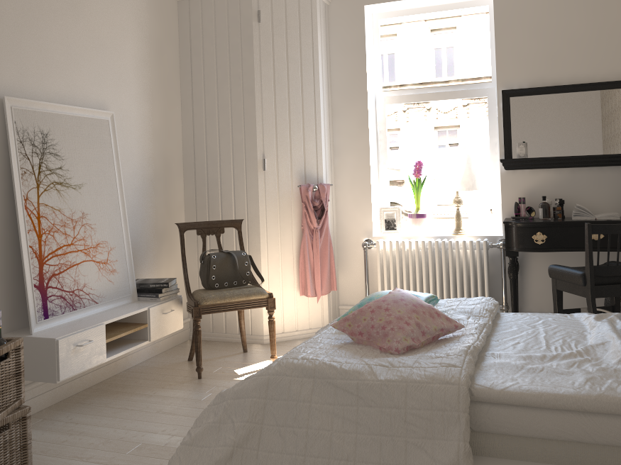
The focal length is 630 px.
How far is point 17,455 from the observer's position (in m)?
2.54

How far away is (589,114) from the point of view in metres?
4.25

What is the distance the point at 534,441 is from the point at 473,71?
3.41 meters

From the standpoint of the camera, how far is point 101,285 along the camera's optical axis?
140 inches

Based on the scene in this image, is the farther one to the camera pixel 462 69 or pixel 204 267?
pixel 462 69

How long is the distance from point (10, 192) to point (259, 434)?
1.84 meters

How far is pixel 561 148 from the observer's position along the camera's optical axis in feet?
14.2

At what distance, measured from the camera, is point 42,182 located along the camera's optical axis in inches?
126

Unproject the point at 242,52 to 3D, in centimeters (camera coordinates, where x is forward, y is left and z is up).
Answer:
(437, 49, 129)

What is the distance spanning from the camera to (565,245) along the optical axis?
13.2 feet

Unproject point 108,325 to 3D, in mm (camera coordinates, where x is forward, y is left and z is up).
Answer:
(3654, 1162, -531)

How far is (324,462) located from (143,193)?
8.53ft

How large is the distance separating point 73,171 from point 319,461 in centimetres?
218

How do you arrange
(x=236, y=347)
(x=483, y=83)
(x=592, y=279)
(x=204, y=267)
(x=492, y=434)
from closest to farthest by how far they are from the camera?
(x=492, y=434), (x=592, y=279), (x=204, y=267), (x=236, y=347), (x=483, y=83)

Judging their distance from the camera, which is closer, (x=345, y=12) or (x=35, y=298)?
(x=35, y=298)

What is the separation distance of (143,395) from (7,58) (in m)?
1.91

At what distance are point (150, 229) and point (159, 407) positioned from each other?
134cm

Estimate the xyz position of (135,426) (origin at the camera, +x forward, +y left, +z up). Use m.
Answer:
(3.06, 0.83, -0.92)

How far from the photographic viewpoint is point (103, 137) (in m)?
3.69

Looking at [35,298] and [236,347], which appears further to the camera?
[236,347]

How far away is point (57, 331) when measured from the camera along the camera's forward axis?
3097 millimetres

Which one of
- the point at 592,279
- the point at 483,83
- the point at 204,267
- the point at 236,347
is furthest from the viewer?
the point at 483,83

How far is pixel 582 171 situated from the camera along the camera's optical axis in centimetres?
431
